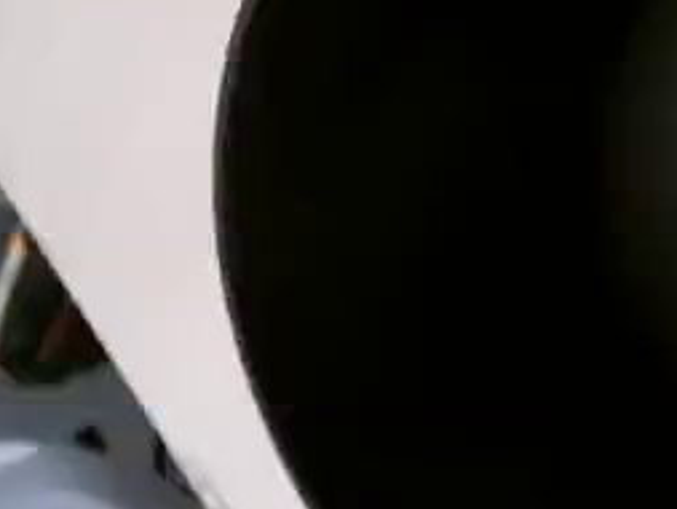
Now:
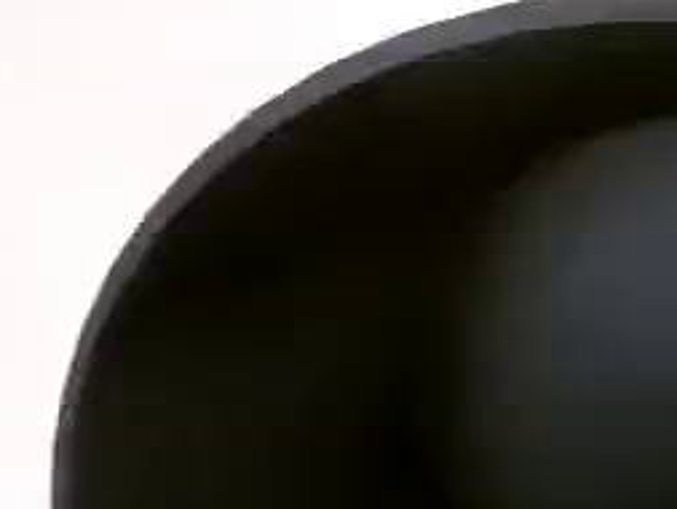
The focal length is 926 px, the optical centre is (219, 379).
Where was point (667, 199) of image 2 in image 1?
out of view
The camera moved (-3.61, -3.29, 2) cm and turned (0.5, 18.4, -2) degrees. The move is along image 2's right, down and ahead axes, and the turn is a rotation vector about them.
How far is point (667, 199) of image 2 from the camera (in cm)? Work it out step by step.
Match in image 1: out of view, so can't triangulate
Estimated depth: about 17.8 cm
